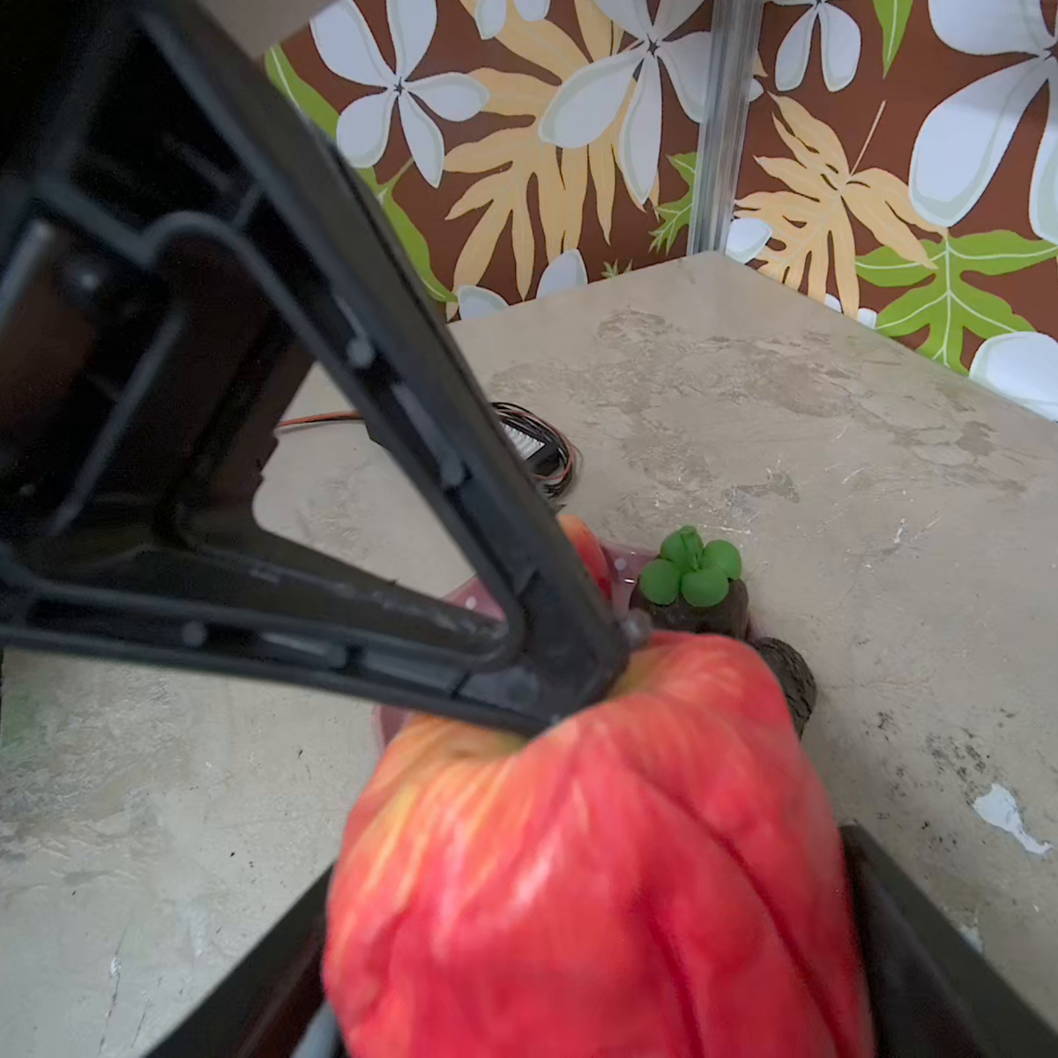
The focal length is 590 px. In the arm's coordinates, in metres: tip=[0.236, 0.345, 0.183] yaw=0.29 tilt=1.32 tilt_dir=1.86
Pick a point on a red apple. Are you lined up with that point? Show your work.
Red apple: at (584, 869)
Going straight down, the gripper lands at: (604, 867)
Error right in the picture ≈ -0.003 m
Error up in the picture ≈ -0.015 m
Picture right, in the arm's axes = (cos(yaw), sin(yaw)) = (cos(0.29), sin(0.29)) = (0.958, 0.286)
Picture up, in the arm's axes = (-sin(yaw), cos(yaw)) = (-0.286, 0.958)
Move = error right × picture right + error up × picture up = -0.003 × (0.958, 0.286) + (-0.015) × (-0.286, 0.958) = (0.001, -0.015) m
New position = tip + move = (0.236, 0.345) + (0.001, -0.015) = (0.237, 0.330) m
Distance to move = √(0.001² + (-0.015)²) = 0.015 m
Lined up (within 0.02 m)? 0.015 < 0.02, so yes
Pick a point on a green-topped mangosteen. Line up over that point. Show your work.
Green-topped mangosteen: at (691, 573)
Going straight down, the gripper lands at: (604, 867)
Error right in the picture ≈ 0.041 m
Error up in the picture ≈ 0.156 m
Picture right, in the arm's axes = (cos(yaw), sin(yaw)) = (cos(0.29), sin(0.29)) = (0.958, 0.286)
Picture up, in the arm's axes = (-sin(yaw), cos(yaw)) = (-0.286, 0.958)
Move = error right × picture right + error up × picture up = 0.041 × (0.958, 0.286) + 0.156 × (-0.286, 0.958) = (-0.005, 0.161) m
New position = tip + move = (0.236, 0.345) + (-0.005, 0.161) = (0.231, 0.506) m
Distance to move = √((-0.005)² + 0.161²) = 0.161 m
Already lined up (within 0.02 m)? 0.161 ≥ 0.02, so no
